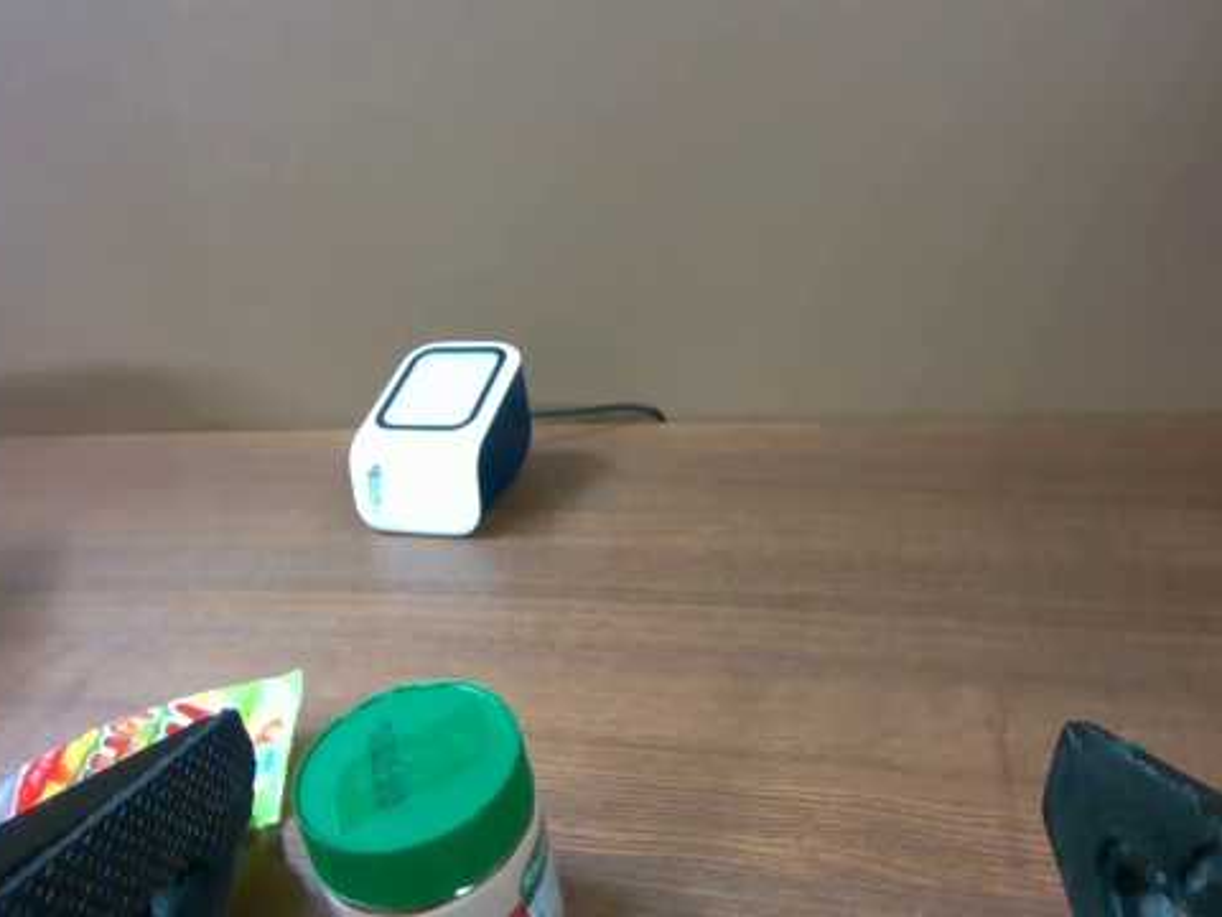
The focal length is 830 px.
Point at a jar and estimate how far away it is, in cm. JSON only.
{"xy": [416, 793], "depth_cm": 22.2}
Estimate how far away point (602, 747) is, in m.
0.348
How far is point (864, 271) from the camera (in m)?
0.575
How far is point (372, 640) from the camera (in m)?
0.432
